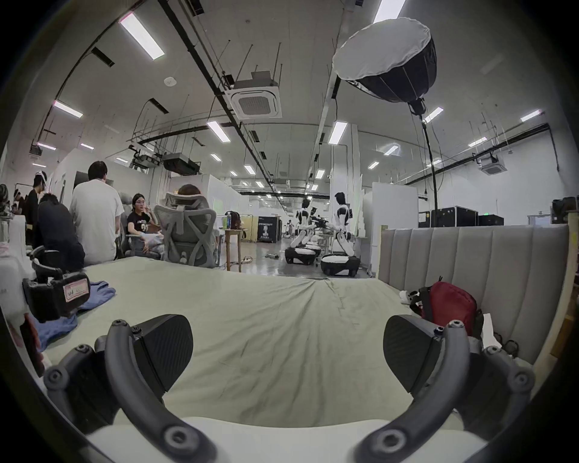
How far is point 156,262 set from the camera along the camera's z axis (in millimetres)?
1043

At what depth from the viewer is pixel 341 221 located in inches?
115.71

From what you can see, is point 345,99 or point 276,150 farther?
point 276,150

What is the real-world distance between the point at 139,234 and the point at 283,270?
2497 mm

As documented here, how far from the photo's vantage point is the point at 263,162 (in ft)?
24.605

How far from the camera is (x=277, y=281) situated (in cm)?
98.2

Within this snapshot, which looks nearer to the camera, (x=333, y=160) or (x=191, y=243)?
(x=191, y=243)

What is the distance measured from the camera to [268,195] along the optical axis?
7629 mm

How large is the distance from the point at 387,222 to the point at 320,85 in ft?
12.949

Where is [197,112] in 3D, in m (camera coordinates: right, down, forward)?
(-3.203, -4.152, 4.478)

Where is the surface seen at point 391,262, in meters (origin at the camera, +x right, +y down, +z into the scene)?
(0.612, 0.185, 0.902)

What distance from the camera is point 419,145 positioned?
17.320 feet

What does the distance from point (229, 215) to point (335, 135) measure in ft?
12.182

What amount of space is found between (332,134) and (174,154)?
5769 millimetres

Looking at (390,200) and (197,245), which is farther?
(390,200)

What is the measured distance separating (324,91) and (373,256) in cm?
449.4

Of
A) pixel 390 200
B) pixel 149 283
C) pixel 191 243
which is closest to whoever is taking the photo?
pixel 149 283

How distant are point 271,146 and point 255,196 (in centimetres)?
240.2

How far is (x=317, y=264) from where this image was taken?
150.25 inches

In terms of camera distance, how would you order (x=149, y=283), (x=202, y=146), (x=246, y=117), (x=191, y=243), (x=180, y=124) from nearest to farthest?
1. (x=149, y=283)
2. (x=191, y=243)
3. (x=246, y=117)
4. (x=180, y=124)
5. (x=202, y=146)

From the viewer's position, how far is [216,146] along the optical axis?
6469 millimetres

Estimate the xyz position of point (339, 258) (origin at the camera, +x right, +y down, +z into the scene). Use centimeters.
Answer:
(89.7, 48.5, 297.0)

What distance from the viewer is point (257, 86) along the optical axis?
2.352 metres
